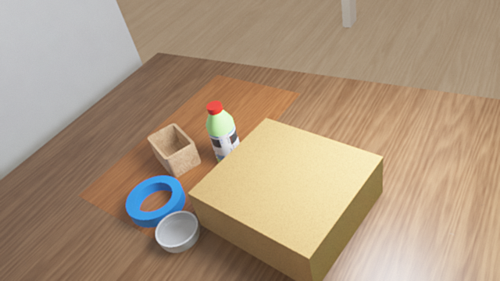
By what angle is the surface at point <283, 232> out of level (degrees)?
0°.
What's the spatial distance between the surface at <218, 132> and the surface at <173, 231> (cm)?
21 cm.
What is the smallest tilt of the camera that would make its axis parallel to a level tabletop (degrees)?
40°.
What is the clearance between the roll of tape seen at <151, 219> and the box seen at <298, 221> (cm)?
6 cm.
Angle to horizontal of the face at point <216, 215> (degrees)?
90°.
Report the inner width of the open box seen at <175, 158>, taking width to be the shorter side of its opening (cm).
6 cm.
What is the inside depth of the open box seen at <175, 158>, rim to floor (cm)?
5 cm.
